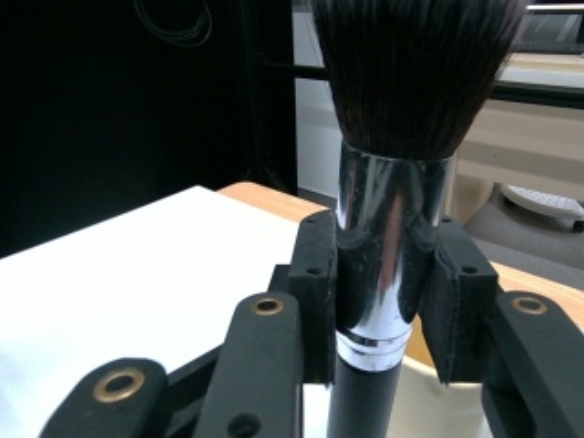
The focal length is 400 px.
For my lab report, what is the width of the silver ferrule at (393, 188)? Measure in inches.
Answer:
0.8 inches.
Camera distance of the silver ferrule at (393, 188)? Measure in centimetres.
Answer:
7.4 centimetres.
